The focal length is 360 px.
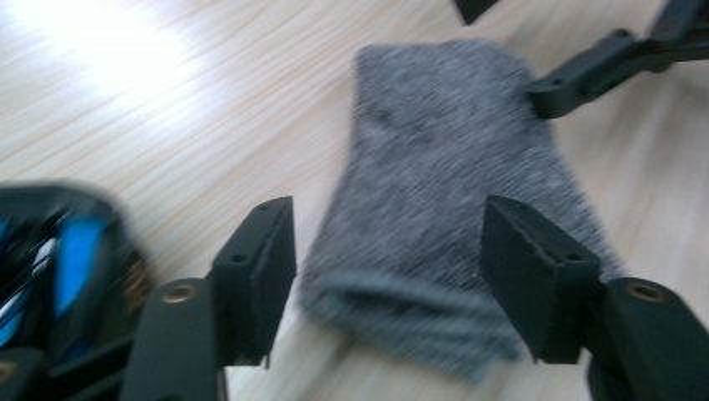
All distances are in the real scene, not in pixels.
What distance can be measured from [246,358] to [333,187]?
0.339 feet

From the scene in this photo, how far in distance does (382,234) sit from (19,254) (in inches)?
4.65

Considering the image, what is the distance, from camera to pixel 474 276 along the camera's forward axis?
119 mm

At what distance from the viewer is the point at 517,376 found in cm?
13.1

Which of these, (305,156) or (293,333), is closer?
(293,333)

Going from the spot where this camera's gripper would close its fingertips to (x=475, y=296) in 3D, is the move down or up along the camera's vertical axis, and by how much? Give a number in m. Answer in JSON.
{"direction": "down", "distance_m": 0.022}

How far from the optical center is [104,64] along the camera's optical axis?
0.662 ft

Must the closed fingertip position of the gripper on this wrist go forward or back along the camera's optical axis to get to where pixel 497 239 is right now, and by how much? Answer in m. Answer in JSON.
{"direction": "back", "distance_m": 0.023}

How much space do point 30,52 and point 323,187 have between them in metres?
0.187

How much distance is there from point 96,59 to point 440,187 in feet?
0.669

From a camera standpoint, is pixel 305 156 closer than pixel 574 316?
No

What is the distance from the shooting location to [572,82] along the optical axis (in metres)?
0.143

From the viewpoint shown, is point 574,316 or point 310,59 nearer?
point 574,316

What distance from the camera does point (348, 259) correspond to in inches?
5.27

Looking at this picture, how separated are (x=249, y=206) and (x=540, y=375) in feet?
0.437

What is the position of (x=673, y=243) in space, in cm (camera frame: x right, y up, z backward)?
(14.5, -1.9, -16.4)

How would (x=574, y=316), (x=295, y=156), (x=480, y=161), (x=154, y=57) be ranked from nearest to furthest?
(x=574, y=316) < (x=480, y=161) < (x=295, y=156) < (x=154, y=57)

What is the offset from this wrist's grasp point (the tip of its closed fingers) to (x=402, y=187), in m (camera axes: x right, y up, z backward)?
(0.010, 0.013, -0.037)

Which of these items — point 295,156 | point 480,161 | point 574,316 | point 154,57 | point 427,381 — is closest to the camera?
point 574,316

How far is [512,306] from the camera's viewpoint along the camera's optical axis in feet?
0.274

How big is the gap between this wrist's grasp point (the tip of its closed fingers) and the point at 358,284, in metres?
0.027

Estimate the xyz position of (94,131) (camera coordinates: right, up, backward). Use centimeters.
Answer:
(-12.8, 3.4, -17.7)

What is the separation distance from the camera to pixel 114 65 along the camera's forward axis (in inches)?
7.95

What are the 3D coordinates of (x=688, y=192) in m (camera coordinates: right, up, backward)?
(0.166, 0.004, -0.180)

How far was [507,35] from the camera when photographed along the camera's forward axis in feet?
0.788

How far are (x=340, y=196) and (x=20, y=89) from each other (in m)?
0.179

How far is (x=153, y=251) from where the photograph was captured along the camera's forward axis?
5.81 inches
